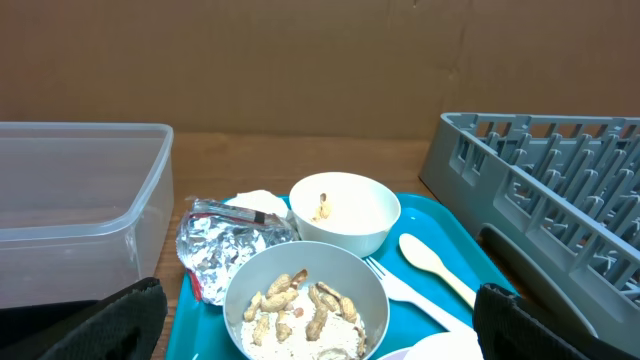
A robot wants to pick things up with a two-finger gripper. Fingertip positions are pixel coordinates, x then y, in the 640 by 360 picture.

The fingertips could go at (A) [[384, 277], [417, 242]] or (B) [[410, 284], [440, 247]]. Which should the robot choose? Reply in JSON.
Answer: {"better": "B", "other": "blocked"}

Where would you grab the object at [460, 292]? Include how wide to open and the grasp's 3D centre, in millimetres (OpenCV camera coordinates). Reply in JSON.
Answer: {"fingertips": [[413, 278], [446, 263]], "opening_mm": 48, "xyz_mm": [112, 92, 333]}

